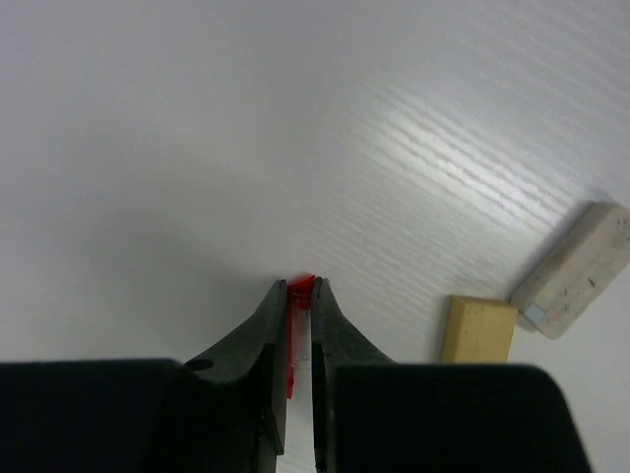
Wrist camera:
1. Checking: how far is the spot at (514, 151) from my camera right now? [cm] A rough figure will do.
approx. 14 cm
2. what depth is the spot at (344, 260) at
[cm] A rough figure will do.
approx. 15 cm
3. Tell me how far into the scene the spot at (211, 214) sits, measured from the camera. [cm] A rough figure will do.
approx. 14 cm
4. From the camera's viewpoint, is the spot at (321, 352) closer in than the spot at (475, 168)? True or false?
true
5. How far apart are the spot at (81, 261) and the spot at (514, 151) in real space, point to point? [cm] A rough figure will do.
approx. 17 cm
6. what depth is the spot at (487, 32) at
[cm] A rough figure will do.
approx. 14 cm
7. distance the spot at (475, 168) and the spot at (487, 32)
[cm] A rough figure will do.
approx. 5 cm
